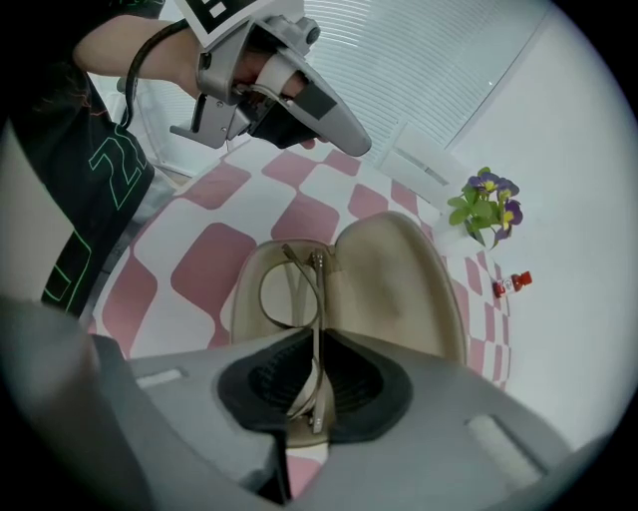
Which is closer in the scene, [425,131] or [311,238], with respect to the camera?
[311,238]

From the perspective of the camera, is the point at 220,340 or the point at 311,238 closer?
the point at 220,340

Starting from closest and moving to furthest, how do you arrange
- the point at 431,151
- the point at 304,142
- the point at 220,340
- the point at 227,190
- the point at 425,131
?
the point at 220,340, the point at 304,142, the point at 227,190, the point at 425,131, the point at 431,151

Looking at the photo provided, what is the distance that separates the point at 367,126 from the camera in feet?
1.559

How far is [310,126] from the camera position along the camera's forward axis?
0.097m

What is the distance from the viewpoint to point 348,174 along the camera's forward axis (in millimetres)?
240

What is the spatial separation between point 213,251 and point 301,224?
9.8 cm

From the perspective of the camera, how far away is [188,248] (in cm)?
12.4

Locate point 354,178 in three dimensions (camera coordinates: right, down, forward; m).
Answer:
(0.060, -0.132, 0.239)

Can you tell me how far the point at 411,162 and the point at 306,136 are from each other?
61.0 cm

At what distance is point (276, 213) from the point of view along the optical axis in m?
0.168

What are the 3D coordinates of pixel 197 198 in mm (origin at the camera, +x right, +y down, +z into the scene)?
(-149, -69, 148)

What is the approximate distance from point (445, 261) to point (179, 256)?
1.208ft

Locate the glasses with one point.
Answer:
[291,297]

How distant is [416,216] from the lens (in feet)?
0.802

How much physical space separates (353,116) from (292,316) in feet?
0.593

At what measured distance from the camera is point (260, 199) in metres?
0.170

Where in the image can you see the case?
(399,289)

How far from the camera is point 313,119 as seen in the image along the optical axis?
0.091 m
